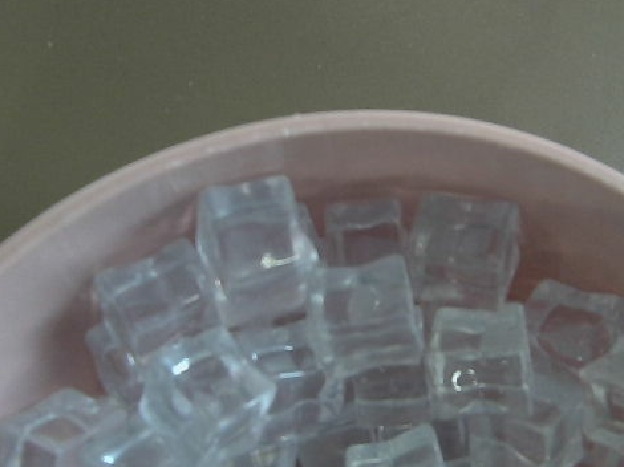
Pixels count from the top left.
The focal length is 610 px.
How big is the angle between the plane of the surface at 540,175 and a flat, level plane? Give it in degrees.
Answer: 80°
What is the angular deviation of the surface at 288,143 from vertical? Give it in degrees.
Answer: 12°
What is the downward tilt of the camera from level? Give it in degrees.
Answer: 88°
